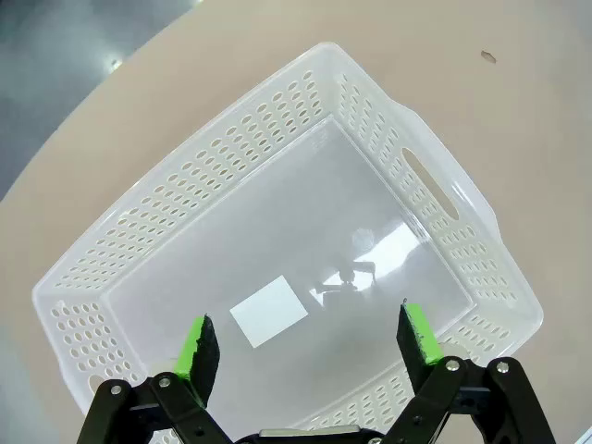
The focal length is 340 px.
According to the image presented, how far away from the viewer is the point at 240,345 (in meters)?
0.246

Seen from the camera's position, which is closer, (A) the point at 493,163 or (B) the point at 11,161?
(A) the point at 493,163

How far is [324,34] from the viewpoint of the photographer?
0.264 metres

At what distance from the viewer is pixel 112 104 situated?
288 millimetres

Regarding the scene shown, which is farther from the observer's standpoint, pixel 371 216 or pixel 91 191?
pixel 91 191

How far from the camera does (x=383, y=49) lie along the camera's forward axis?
255mm

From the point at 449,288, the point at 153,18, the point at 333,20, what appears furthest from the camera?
the point at 153,18

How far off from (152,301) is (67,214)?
0.437ft

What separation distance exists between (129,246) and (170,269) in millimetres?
39

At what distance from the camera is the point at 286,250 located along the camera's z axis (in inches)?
9.82

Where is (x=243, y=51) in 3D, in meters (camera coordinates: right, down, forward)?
(-0.047, -0.159, 0.273)

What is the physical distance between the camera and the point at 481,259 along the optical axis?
183 mm

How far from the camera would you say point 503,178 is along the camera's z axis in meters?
0.230

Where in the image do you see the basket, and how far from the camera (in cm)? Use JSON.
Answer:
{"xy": [371, 101], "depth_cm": 18.9}

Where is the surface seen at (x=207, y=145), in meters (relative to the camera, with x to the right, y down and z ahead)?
(-0.056, -0.051, 0.203)

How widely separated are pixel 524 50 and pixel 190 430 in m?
0.372

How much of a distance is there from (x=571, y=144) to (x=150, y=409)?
349 mm

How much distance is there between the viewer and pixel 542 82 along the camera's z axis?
9.12 inches
